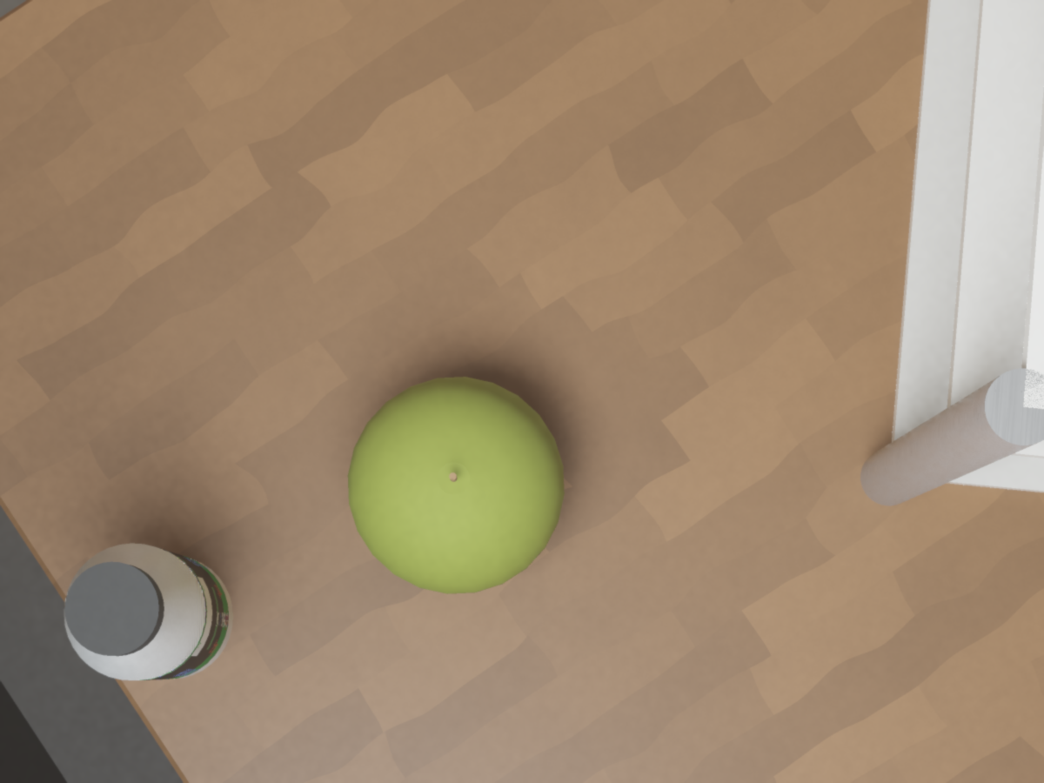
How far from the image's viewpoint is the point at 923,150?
99.7 centimetres

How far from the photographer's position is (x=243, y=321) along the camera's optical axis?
99.8cm

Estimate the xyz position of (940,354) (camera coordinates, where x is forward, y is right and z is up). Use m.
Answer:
(0.989, 0.156, 0.014)

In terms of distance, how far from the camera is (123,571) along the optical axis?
33.29 inches

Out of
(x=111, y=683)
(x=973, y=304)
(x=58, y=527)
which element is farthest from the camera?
(x=111, y=683)

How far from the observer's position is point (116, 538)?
99.0 cm

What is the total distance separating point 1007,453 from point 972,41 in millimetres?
295

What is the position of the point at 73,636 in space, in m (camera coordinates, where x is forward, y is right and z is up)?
(0.843, -0.143, -0.078)

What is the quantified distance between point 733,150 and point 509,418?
15.0cm

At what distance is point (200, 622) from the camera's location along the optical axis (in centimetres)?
89.0

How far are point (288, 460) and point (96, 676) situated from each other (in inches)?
27.88

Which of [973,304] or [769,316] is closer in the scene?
[973,304]

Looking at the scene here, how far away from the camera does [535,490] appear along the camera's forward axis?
0.930 meters

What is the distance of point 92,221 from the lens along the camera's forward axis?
1002 millimetres

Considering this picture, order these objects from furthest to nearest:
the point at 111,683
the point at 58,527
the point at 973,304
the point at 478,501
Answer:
the point at 111,683 → the point at 58,527 → the point at 478,501 → the point at 973,304

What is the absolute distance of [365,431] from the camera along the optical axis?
946mm

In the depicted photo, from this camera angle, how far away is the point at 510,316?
998 millimetres

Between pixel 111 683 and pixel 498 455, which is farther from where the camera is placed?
pixel 111 683

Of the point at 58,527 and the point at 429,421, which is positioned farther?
the point at 58,527

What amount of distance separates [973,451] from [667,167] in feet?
0.884

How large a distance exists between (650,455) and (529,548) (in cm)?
7.9

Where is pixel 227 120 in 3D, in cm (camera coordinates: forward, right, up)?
(100.6, -11.2, 10.3)

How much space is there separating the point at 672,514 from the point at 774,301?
0.293ft
